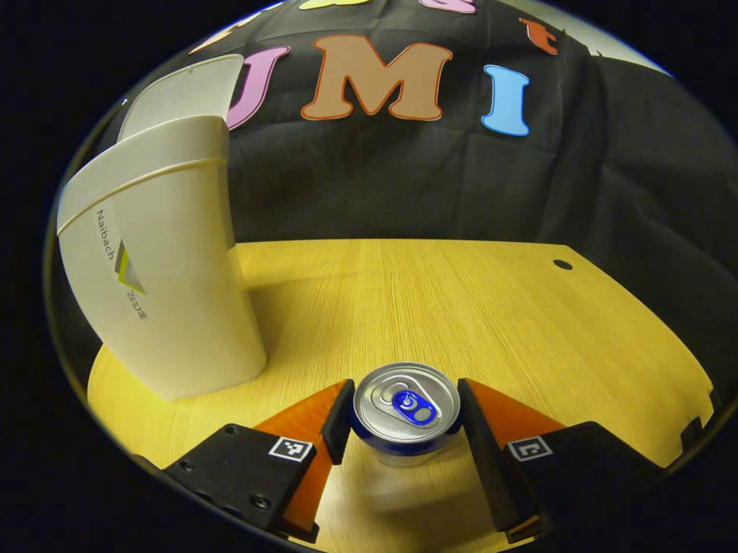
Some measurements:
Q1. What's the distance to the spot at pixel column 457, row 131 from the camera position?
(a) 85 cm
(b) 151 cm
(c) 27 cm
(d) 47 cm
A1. (d) 47 cm

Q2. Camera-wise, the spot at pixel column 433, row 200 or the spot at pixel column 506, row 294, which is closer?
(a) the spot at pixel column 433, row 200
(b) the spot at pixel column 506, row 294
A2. (b) the spot at pixel column 506, row 294

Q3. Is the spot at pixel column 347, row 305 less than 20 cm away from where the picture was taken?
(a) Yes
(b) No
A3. (b) No

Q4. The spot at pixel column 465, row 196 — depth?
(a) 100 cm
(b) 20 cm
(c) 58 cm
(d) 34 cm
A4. (c) 58 cm

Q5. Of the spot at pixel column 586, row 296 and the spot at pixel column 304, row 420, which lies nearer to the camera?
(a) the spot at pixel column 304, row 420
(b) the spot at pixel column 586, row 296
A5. (a) the spot at pixel column 304, row 420

